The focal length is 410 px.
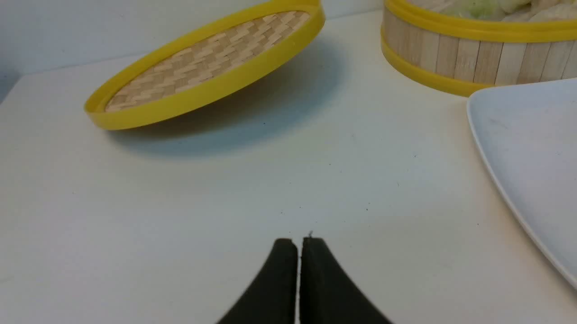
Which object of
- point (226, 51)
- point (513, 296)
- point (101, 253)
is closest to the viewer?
point (513, 296)

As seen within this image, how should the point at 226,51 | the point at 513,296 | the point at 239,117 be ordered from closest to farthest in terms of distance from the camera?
the point at 513,296 → the point at 239,117 → the point at 226,51

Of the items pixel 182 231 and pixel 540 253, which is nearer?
pixel 540 253

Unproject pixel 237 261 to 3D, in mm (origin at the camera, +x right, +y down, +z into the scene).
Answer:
(-36, 65, 278)

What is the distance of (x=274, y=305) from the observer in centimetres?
7.9

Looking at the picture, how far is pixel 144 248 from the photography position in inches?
11.65

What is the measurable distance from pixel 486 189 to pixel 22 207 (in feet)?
1.224

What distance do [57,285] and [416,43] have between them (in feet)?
1.197

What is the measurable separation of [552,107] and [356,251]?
0.227 m

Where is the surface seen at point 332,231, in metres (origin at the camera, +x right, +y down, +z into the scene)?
(0.030, 0.045, 0.288)

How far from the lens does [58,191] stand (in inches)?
13.93

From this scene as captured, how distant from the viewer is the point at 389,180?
1.046 feet

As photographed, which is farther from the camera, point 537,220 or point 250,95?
point 250,95

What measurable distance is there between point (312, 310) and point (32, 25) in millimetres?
575

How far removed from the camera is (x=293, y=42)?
344 millimetres

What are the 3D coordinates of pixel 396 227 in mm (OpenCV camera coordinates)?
(74, 43, 285)

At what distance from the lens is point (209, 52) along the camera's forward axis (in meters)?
0.479

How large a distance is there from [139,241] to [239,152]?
11.3 centimetres

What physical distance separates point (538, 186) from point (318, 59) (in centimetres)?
26.9

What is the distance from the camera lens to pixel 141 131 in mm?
406

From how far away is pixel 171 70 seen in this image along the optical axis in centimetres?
47.0

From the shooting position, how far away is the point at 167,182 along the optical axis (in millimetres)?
344

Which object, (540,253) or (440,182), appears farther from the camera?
(440,182)
